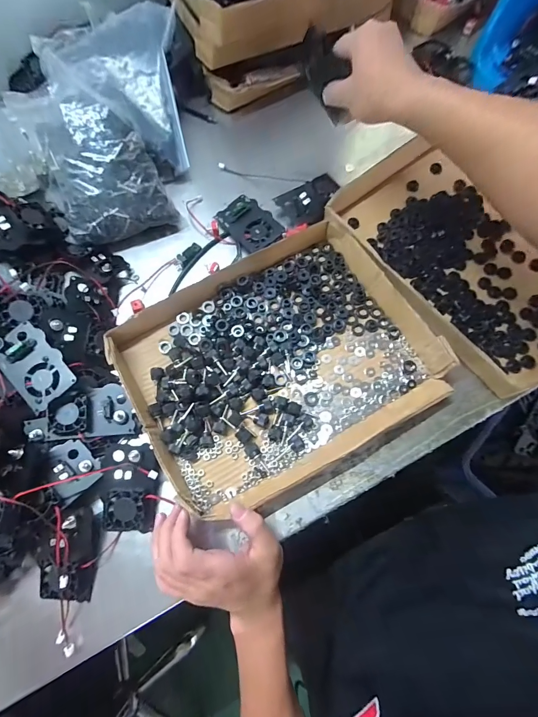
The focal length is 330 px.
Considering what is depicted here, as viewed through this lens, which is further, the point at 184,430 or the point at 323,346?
the point at 323,346

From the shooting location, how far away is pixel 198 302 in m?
0.408

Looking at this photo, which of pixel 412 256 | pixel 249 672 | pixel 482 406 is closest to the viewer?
pixel 249 672

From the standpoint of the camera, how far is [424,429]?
1.198 ft

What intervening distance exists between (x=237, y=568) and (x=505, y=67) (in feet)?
2.409

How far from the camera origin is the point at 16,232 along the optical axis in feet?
1.276

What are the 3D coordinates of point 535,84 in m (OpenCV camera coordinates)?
(0.348, -0.356, 0.478)

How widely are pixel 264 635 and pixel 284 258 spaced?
41.4 cm

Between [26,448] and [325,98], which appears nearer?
[26,448]

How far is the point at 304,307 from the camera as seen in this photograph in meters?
0.413

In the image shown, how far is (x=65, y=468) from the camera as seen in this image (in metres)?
0.328

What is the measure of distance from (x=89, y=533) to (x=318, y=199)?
1.580 ft

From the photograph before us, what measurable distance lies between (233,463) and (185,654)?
2.823ft

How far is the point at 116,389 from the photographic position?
374 millimetres

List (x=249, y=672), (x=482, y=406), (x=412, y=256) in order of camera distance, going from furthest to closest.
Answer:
(x=412, y=256)
(x=482, y=406)
(x=249, y=672)

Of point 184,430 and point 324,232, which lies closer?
point 184,430

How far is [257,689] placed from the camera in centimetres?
29.6

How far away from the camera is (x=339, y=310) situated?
16.23 inches

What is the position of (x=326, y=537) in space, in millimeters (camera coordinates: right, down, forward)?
(82, 261, 468)

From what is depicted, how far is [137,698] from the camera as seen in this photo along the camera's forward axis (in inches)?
29.34

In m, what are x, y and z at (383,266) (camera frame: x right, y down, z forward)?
(0.132, -0.106, 0.403)

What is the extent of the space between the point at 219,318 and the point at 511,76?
1.723ft

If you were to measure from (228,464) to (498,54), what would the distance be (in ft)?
2.219
